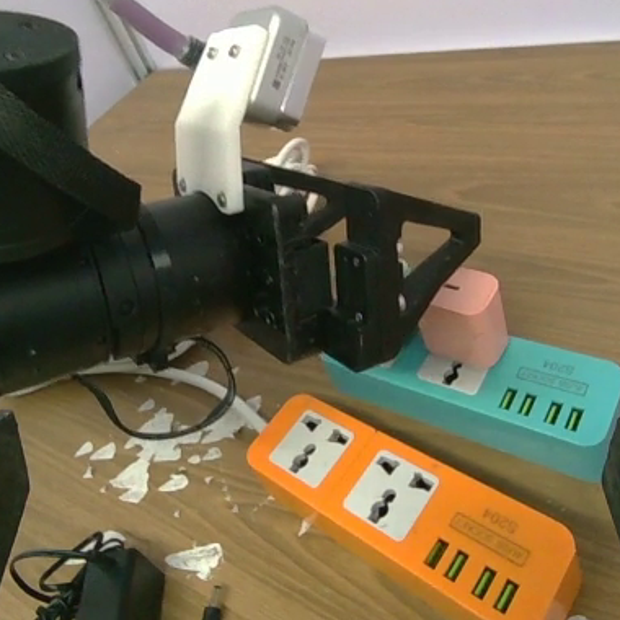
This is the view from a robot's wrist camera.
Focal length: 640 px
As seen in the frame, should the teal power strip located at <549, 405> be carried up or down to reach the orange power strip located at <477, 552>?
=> Down.
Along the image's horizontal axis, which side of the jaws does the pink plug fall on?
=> Right.
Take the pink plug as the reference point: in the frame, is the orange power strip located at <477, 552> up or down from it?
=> Down.
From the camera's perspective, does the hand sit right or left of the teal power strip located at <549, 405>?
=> Left.
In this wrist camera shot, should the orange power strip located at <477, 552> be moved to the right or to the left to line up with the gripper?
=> Left.
